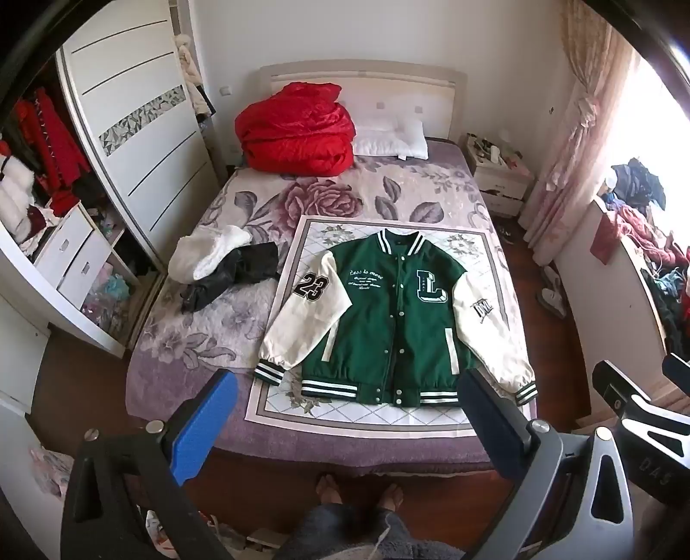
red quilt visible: Y
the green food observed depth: not visible
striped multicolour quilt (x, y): not in frame
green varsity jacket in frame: Y
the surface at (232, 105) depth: 1566 mm
